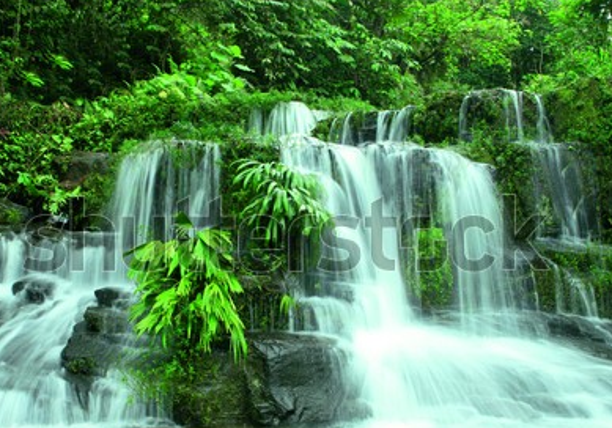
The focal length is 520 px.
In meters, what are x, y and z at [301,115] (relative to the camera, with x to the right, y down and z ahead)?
(-0.12, -2.10, 11.43)

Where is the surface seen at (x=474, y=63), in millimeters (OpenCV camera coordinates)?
(6399, -5689, 20705)

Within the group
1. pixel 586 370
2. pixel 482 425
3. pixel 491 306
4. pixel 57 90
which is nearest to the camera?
pixel 482 425

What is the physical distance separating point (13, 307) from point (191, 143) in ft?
10.6

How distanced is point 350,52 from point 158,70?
6514mm

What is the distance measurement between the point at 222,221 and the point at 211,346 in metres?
2.40

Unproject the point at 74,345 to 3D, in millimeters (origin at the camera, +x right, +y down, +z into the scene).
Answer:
(-2336, 1327, 5100)

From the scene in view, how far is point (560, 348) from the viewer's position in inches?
241

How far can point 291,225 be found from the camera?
6472 mm

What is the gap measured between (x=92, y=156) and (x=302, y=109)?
189 inches

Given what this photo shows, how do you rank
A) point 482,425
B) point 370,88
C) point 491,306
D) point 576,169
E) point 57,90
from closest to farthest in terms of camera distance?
1. point 482,425
2. point 491,306
3. point 576,169
4. point 57,90
5. point 370,88

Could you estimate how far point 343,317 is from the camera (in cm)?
607

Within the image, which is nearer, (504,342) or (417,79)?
(504,342)

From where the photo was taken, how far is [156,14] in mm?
12696

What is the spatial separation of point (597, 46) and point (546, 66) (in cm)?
460

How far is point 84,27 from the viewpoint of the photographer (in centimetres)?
1168

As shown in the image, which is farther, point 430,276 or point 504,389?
point 430,276

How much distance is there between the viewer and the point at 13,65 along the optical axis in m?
9.67

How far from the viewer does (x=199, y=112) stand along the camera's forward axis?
10.1 m

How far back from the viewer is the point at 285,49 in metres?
14.2

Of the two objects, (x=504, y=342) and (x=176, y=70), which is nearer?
(x=504, y=342)

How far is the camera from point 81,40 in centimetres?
1165

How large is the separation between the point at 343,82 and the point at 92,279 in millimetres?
11001
